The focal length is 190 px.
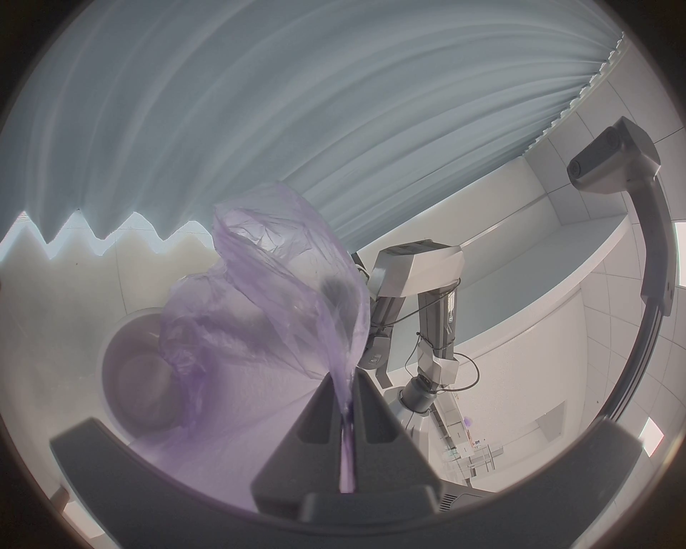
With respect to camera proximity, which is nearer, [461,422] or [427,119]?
[427,119]

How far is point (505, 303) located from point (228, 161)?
183.9 cm

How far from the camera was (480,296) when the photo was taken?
1543 millimetres

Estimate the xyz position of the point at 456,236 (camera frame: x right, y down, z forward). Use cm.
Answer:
(128.1, -44.2, 187.3)

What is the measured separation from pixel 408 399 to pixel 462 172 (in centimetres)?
162.6

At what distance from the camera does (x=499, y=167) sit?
1487mm

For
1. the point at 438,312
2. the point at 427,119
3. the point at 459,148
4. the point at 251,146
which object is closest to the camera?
the point at 438,312

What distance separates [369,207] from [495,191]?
1.685 metres

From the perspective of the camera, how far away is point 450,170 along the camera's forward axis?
1.061 metres

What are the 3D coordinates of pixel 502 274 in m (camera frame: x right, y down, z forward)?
(1.710, -0.003, 1.604)

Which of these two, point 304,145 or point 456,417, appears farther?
point 456,417

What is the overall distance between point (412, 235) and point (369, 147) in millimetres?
1592

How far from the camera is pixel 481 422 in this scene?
1640 mm

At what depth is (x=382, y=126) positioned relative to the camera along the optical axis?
0.505 meters

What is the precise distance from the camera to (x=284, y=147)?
448 millimetres

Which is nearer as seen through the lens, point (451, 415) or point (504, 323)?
point (504, 323)

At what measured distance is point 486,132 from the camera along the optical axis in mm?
697

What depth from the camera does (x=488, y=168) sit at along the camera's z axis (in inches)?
56.01

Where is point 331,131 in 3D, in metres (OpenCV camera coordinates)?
(-0.034, -0.406, 0.441)

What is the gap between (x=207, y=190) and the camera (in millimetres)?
457

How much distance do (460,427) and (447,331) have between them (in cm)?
280.7

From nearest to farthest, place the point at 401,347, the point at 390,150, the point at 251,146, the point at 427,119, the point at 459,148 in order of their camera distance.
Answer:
the point at 251,146 → the point at 427,119 → the point at 390,150 → the point at 459,148 → the point at 401,347

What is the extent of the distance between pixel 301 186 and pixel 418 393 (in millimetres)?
763
